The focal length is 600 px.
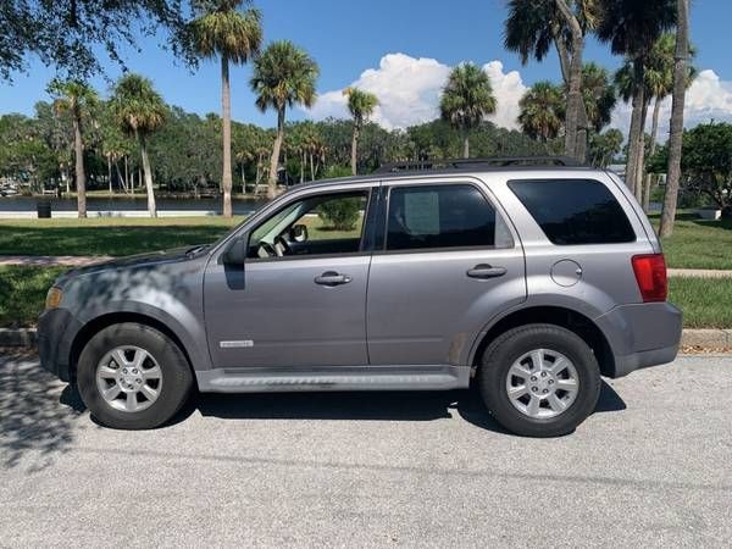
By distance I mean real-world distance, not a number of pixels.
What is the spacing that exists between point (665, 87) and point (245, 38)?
23421 mm

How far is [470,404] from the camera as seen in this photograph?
184 inches

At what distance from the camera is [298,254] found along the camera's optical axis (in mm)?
4332

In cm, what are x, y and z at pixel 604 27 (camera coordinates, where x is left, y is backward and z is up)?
(-909, -2283, 941)

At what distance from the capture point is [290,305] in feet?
13.1

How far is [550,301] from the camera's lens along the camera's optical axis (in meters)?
3.92

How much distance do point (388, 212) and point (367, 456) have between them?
5.29ft

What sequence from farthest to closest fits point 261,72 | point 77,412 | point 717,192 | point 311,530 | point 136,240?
point 261,72 → point 717,192 → point 136,240 → point 77,412 → point 311,530

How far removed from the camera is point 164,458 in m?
3.78

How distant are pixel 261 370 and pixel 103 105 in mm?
42451

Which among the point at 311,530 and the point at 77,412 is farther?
the point at 77,412

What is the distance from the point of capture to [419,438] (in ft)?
13.3

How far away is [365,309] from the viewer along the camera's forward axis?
3.98 meters

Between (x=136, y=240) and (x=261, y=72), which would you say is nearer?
(x=136, y=240)

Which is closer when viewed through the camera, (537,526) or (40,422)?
(537,526)

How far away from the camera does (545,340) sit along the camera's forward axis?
3949 millimetres

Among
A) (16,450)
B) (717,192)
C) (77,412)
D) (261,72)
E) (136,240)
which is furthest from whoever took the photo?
(261,72)

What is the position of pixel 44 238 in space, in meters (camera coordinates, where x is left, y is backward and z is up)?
(8.49, -15.82, 0.95)

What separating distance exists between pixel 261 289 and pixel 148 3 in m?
7.82

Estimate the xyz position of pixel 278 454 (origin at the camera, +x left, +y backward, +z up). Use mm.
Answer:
(557, -3828, -1150)

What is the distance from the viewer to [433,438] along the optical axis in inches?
159

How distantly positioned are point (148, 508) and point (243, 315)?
4.34ft

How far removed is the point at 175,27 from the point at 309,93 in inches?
932
